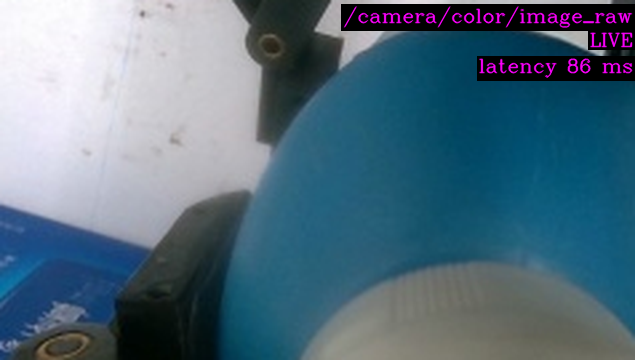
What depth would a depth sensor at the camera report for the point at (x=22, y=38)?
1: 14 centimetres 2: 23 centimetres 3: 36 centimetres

3

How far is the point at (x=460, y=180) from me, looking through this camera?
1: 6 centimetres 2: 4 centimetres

1

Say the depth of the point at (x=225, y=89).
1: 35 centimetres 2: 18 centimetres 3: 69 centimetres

1

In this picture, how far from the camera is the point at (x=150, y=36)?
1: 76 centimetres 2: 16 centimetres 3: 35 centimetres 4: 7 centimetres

3

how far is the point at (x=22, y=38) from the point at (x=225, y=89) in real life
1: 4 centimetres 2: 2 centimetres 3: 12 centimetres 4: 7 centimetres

3

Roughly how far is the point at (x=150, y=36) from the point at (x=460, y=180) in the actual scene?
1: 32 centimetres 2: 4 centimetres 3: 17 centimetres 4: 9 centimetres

1

